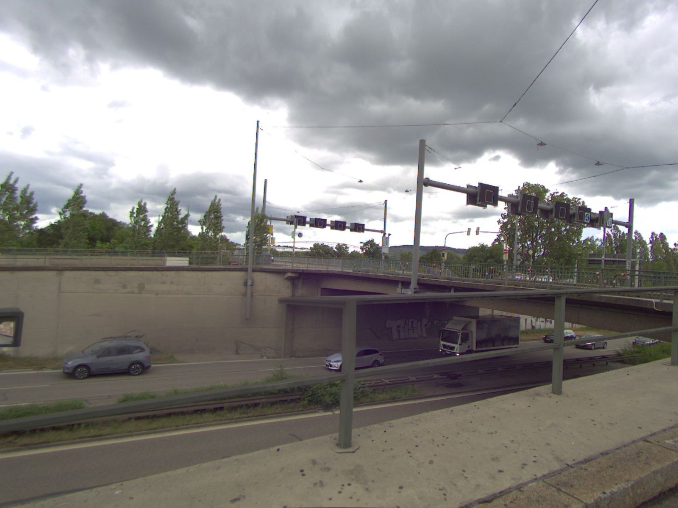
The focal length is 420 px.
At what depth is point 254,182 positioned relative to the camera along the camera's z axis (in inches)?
1357

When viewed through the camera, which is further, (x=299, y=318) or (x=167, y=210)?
(x=167, y=210)

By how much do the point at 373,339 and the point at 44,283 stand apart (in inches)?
1064

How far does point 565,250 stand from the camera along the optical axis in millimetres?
78194

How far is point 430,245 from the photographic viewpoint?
67363 millimetres

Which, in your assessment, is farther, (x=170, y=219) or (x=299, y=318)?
(x=170, y=219)

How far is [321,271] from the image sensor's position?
122ft

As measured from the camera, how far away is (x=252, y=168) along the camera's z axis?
3419 centimetres

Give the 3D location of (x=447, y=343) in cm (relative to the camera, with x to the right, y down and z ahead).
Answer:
(954, 751, 3649)

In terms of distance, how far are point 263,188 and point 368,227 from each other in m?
17.0

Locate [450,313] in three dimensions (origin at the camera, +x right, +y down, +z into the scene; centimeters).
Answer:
(1244, 643, 4654)

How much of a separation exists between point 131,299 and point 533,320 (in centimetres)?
4937

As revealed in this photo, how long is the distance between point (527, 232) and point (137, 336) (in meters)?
71.3

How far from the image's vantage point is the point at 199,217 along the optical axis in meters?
44.9

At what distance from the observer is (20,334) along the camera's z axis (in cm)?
2703

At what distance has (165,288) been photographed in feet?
103

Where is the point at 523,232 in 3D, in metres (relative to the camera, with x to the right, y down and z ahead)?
(35.49, -3.95, 79.92)

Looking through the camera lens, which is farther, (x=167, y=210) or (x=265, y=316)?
(x=167, y=210)

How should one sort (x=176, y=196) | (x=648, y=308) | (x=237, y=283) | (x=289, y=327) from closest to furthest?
1. (x=648, y=308)
2. (x=237, y=283)
3. (x=289, y=327)
4. (x=176, y=196)

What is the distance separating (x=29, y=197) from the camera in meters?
41.6

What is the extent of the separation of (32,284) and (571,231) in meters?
80.0

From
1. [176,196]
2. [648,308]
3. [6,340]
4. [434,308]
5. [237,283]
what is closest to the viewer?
[648,308]

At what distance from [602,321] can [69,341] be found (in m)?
30.7
